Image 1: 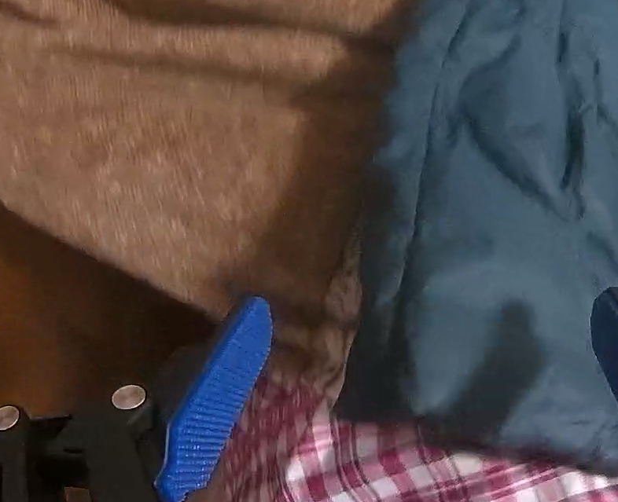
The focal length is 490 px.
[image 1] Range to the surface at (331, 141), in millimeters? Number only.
200
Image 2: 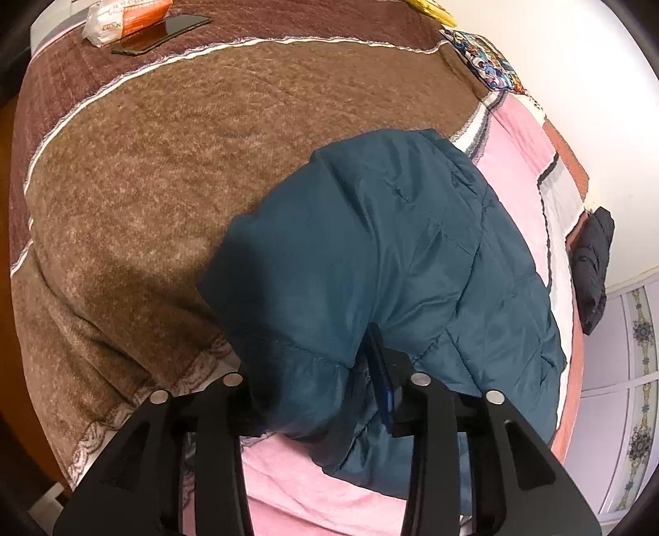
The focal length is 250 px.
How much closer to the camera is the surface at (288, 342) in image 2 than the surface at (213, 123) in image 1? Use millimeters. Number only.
100
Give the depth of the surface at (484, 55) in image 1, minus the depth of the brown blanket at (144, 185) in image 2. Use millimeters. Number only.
46
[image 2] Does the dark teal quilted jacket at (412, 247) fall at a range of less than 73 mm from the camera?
Nope
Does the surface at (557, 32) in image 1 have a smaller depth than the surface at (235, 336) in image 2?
Nope
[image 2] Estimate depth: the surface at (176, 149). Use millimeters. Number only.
151
